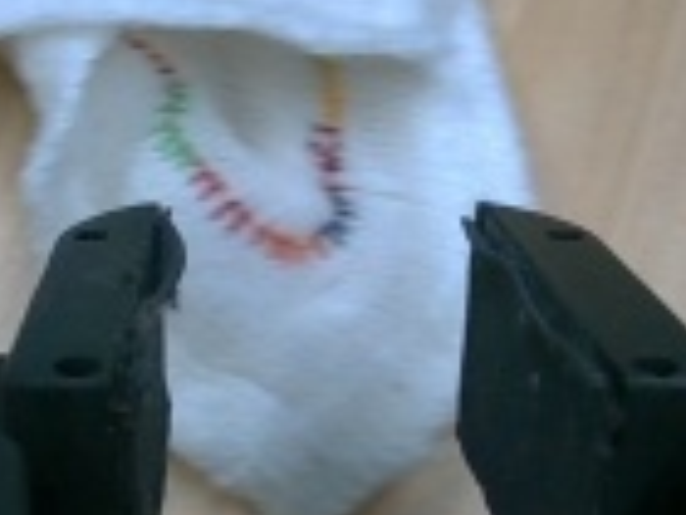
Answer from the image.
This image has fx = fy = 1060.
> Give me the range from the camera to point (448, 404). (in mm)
139 millimeters
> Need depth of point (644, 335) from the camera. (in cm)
8 centimeters
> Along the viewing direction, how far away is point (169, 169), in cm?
15 centimeters
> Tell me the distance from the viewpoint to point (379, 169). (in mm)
152 millimeters
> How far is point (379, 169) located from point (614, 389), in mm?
78 millimeters
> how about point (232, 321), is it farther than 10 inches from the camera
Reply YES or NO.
NO
